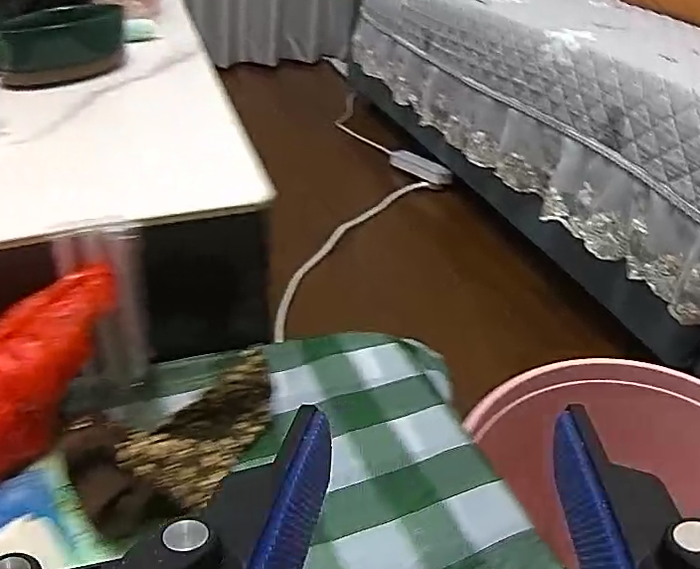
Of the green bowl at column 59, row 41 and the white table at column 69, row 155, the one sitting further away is the green bowl.
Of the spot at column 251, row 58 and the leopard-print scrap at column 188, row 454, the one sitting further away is the spot at column 251, row 58.
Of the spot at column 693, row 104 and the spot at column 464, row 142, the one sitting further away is the spot at column 464, row 142.
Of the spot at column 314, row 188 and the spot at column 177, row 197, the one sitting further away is the spot at column 314, row 188.
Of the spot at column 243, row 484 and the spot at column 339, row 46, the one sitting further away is the spot at column 339, row 46.
